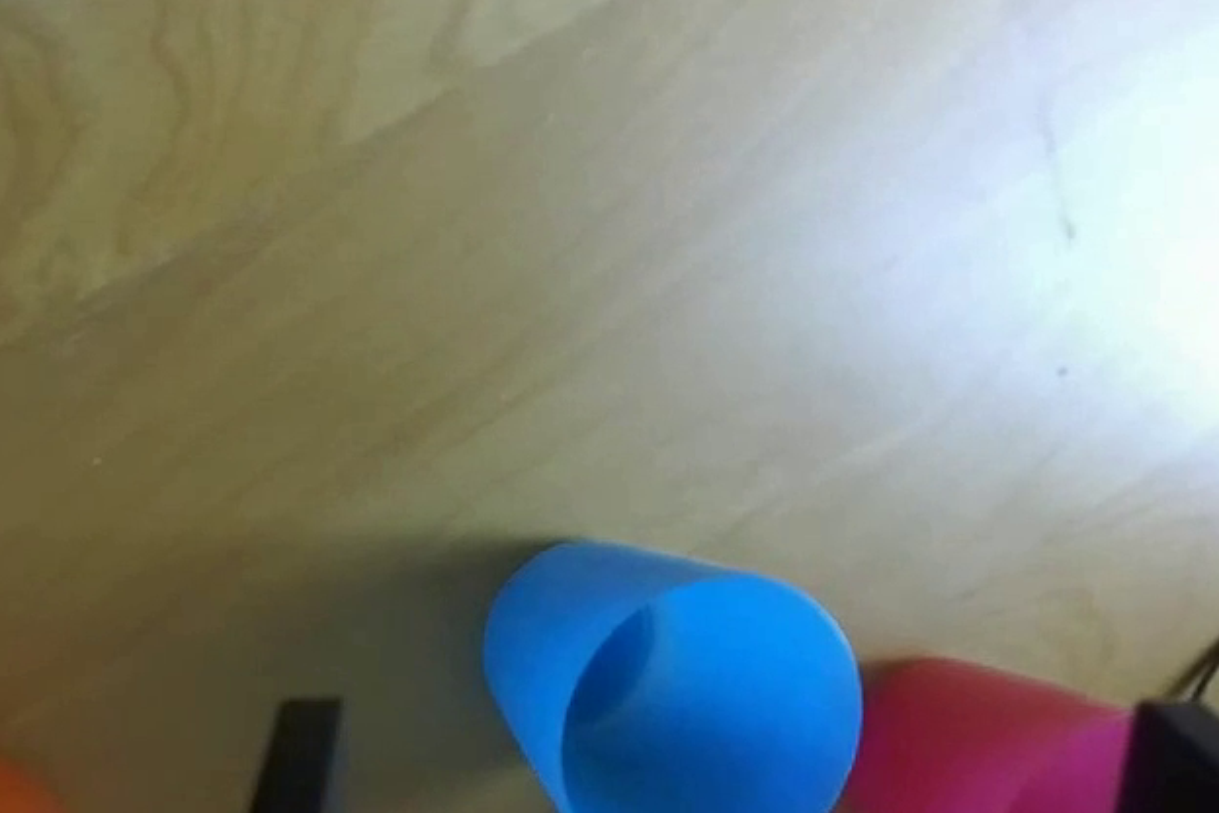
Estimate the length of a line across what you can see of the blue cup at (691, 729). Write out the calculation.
Physical size ≈ 9.0 cm
Opposite edges: (489, 683), (851, 767)
Apparent size = √((851 − 489)² + (767 − 683)²) = 372 px
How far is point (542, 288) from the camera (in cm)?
37.1
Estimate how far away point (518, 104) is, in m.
0.357
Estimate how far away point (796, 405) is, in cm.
40.2
